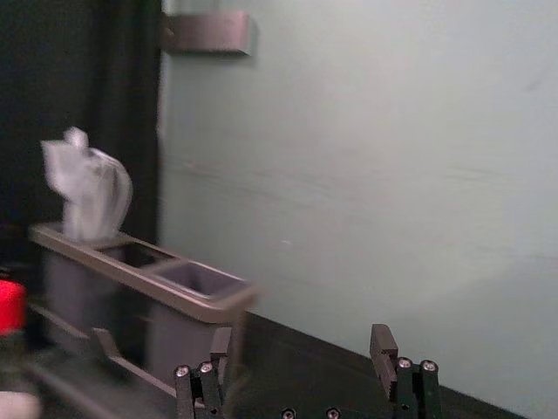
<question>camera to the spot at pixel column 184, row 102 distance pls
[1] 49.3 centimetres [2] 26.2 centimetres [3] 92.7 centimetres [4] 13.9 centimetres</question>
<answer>3</answer>
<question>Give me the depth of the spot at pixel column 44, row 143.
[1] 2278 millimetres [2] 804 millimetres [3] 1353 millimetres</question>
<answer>2</answer>
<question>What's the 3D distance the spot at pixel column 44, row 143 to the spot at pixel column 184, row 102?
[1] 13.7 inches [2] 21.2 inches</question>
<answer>1</answer>
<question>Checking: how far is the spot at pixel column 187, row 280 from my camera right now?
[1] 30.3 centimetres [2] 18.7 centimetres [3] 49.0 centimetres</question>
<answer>1</answer>
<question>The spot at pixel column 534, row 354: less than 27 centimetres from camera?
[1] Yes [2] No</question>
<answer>2</answer>
